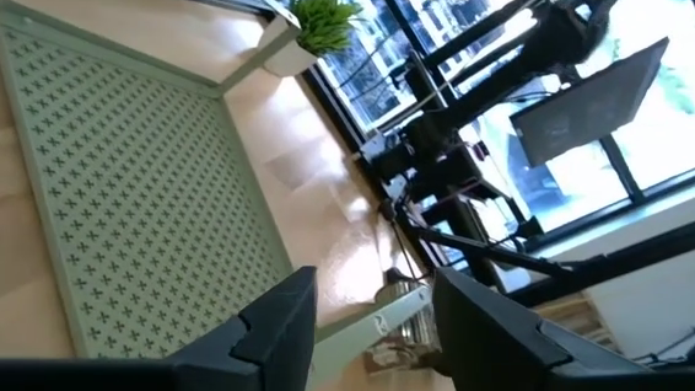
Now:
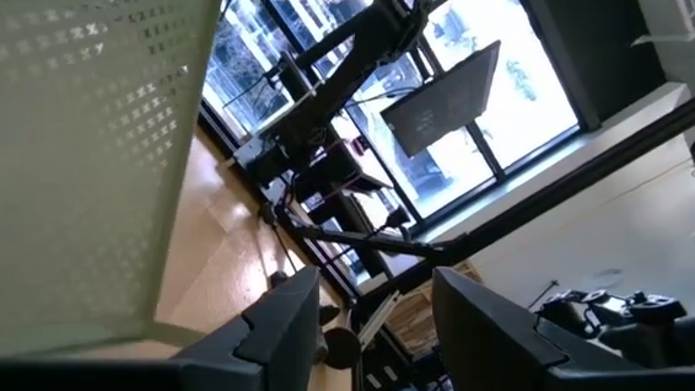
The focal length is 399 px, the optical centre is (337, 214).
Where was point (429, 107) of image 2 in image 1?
[565, 114]
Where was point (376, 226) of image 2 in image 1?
[494, 235]
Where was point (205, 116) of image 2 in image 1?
[337, 109]
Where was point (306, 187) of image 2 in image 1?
[421, 189]
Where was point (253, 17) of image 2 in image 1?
[374, 20]
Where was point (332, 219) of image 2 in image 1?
[443, 223]
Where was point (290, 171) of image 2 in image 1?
[413, 170]
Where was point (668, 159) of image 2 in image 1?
out of view
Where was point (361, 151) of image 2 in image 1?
[482, 157]
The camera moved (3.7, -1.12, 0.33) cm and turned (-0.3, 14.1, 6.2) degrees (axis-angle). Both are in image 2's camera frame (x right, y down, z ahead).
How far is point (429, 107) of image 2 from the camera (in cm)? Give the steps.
In image 1: (565, 114)
Lens distortion: small
Without the rotation = (565, 114) rotated by (0.3, -14.1, -6.2) degrees = (438, 105)
Parallax in x = 438 - 429 = 9 px, too small to triangulate
Depth by eye ~ 126.1 cm
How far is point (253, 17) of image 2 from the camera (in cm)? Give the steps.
In image 1: (374, 20)
Lens distortion: small
Without the rotation = (374, 20) rotated by (0.3, -14.1, -6.2) degrees = (254, 17)
Parallax in x = 254 - 253 = 1 px, too small to triangulate
Depth by eye ~ 322.4 cm
